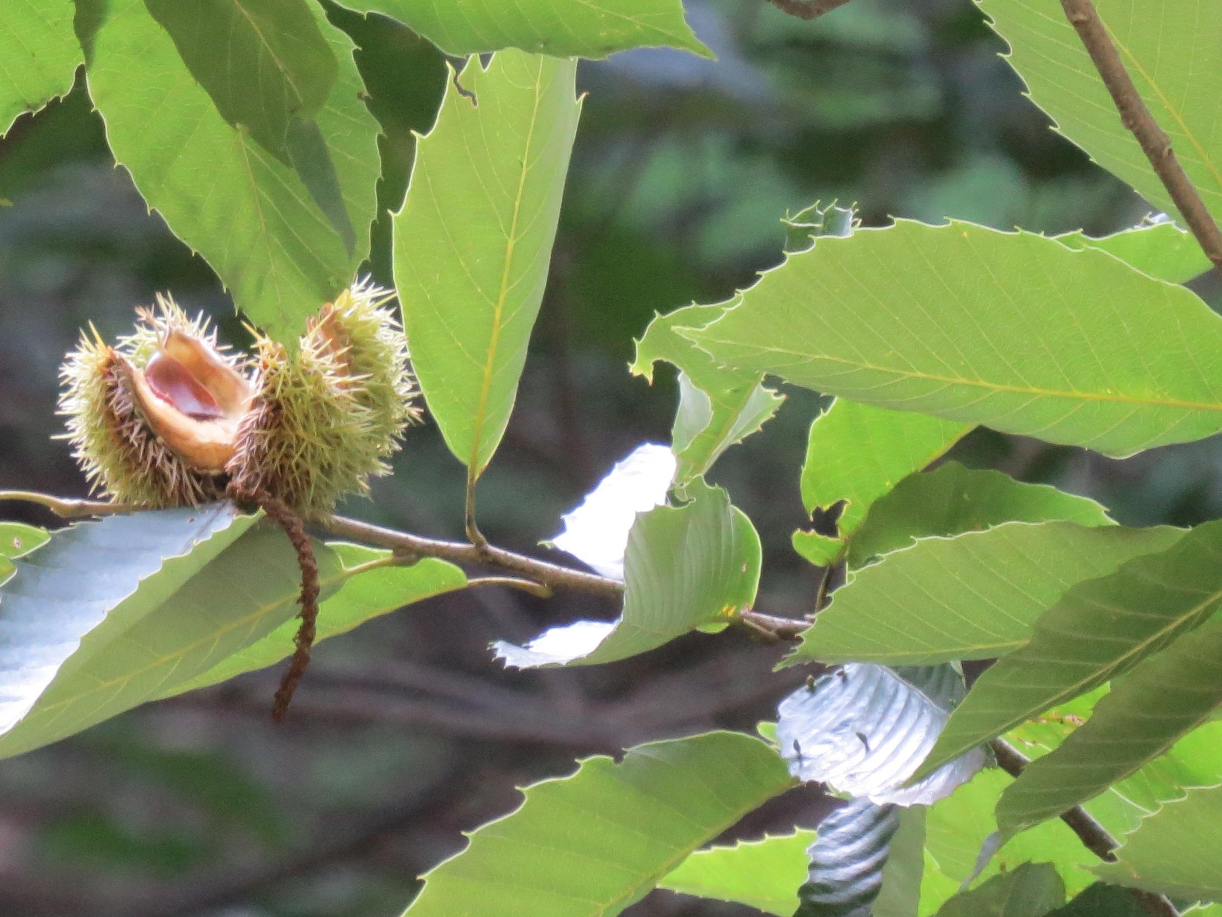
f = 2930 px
The spot at pixel column 158, row 149 appears at a camera distance of 57.3 centimeters.
Measured from the camera, the spiny chestnut burr at column 241, row 407 is 62.6 centimeters away.
The segment joining the spiny chestnut burr at column 241, row 407 and the spot at pixel column 1176, row 592 has a length of 20.0 centimeters.
